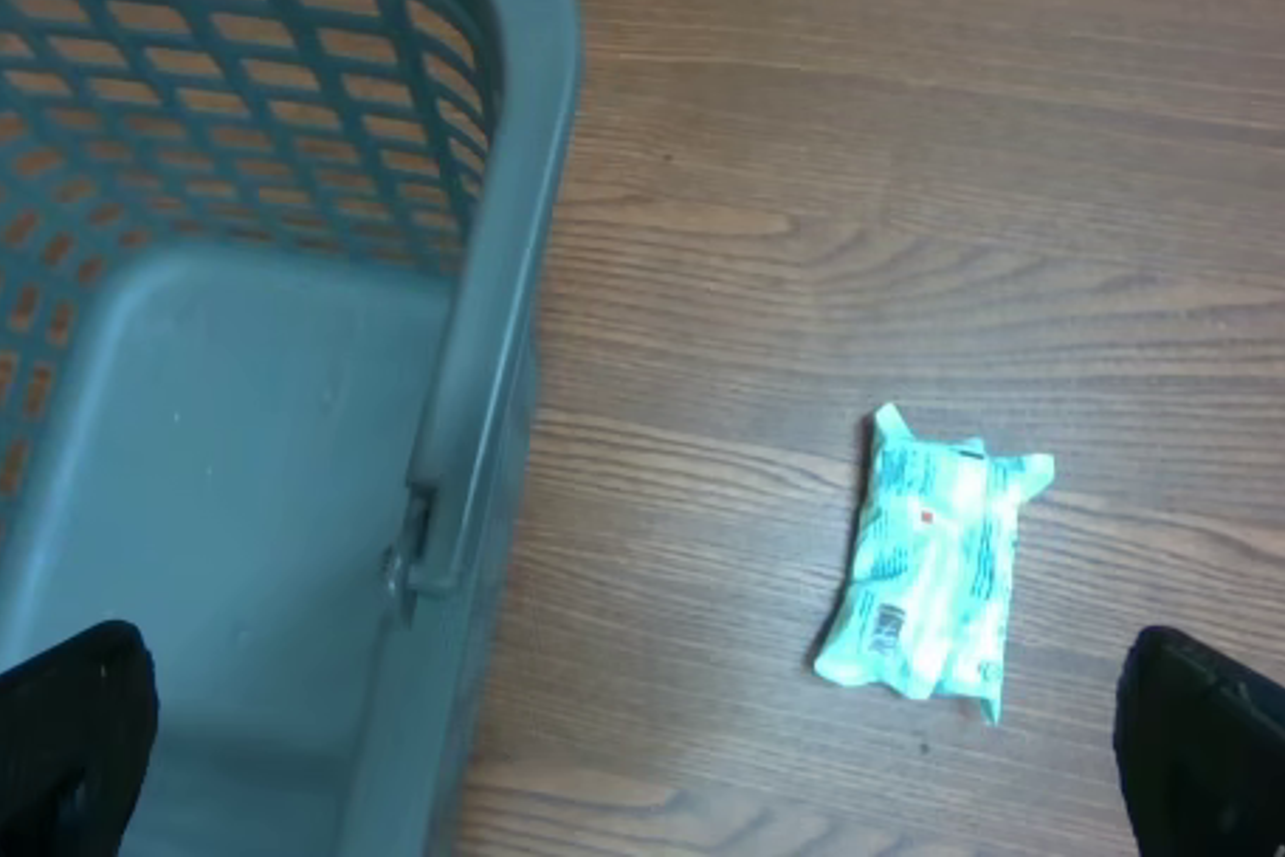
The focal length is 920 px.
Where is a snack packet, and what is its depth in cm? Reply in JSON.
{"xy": [917, 635], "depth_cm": 40.1}
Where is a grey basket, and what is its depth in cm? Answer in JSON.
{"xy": [147, 85], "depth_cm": 32.3}
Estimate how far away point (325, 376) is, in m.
0.461
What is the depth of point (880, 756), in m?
0.412
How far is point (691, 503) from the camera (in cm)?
44.7
